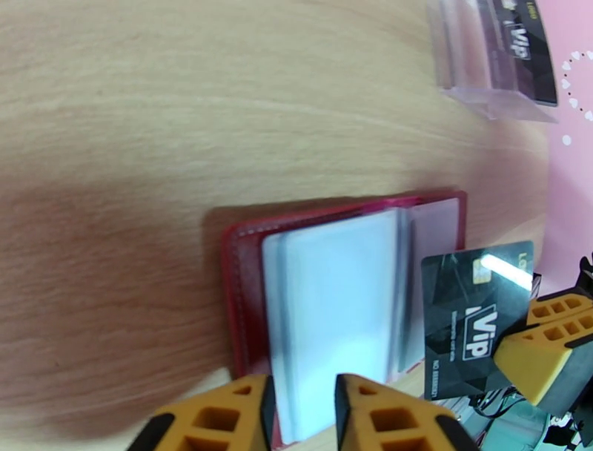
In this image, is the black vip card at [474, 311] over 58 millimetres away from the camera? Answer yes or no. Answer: Yes.
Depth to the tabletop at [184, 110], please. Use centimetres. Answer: 8.0 centimetres.
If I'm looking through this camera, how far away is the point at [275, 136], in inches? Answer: 3.9 inches.
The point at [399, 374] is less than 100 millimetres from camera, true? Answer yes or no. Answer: No.
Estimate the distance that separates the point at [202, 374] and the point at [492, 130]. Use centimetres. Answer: 26.4 centimetres.
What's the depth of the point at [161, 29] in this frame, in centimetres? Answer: 6.9 centimetres.
